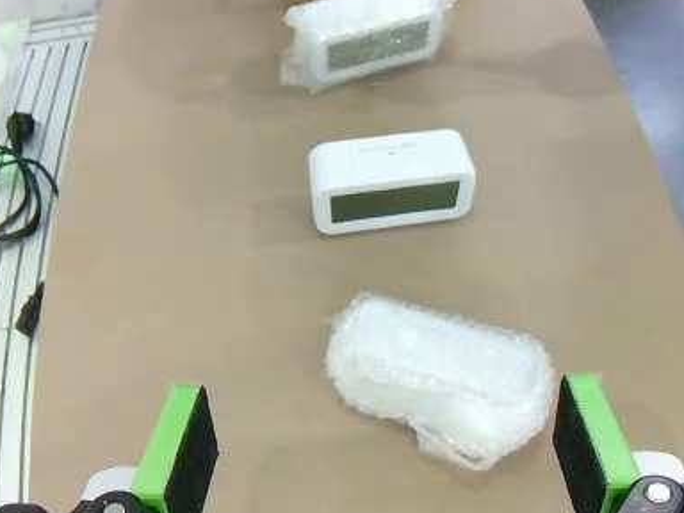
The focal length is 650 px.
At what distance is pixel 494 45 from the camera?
2.245 ft

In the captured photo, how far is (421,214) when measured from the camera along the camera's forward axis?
1.829ft

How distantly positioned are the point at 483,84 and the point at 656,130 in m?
1.387

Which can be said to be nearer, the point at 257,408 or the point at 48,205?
the point at 257,408

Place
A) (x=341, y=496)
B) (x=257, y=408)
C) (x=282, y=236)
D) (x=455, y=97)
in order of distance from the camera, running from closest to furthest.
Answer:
(x=341, y=496) → (x=257, y=408) → (x=282, y=236) → (x=455, y=97)

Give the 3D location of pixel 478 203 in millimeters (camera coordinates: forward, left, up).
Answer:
(581, -124, 47)

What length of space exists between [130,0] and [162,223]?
34.3cm

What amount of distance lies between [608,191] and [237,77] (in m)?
0.397

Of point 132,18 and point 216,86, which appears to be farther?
point 132,18

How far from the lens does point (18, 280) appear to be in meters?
0.704

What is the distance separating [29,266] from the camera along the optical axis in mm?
713

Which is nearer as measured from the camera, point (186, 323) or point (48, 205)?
point (186, 323)

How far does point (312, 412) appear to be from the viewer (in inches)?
19.44

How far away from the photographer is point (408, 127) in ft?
2.055

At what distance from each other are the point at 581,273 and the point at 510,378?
0.176m

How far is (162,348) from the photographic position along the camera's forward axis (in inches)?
20.54

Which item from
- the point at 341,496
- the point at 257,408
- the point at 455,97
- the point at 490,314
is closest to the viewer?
the point at 341,496

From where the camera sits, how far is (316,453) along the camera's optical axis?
0.478 m

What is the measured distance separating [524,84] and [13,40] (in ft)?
2.519

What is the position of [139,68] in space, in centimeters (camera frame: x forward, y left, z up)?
(68.0, 22.7, 20.6)

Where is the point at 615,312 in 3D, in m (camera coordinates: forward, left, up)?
(0.525, -0.234, -0.051)

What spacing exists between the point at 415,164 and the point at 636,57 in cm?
178.0

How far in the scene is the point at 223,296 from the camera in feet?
1.781
